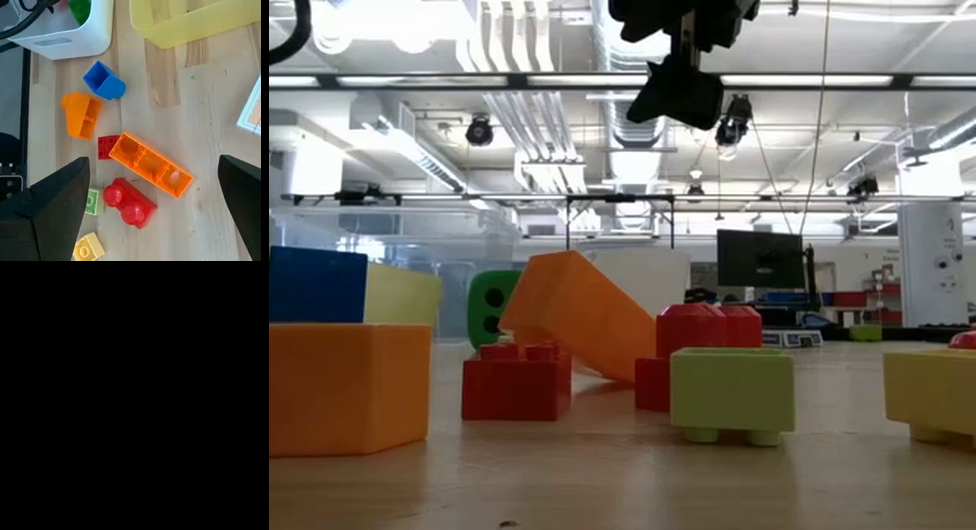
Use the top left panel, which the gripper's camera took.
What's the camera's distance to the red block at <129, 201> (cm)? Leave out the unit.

28.1

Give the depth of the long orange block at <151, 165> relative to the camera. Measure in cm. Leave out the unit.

27.6

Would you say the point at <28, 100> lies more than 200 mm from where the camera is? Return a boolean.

True

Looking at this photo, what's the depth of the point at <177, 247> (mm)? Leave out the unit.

277

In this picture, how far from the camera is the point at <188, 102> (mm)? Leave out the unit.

299

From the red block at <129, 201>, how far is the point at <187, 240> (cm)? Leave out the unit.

8.1

